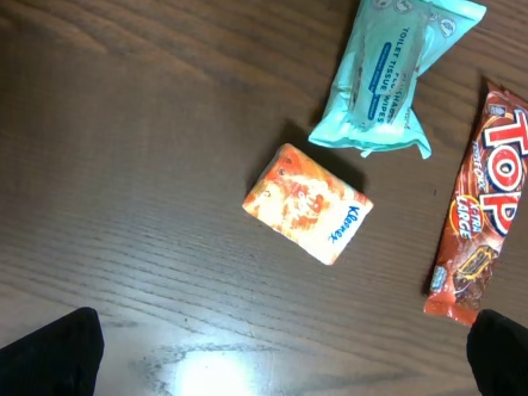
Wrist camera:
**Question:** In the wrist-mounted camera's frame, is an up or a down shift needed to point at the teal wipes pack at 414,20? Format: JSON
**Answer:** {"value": "up"}

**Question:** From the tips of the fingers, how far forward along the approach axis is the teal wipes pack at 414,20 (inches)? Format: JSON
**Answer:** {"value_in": 7.6}

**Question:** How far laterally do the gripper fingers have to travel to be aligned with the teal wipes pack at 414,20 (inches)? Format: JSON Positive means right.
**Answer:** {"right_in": 3.2}

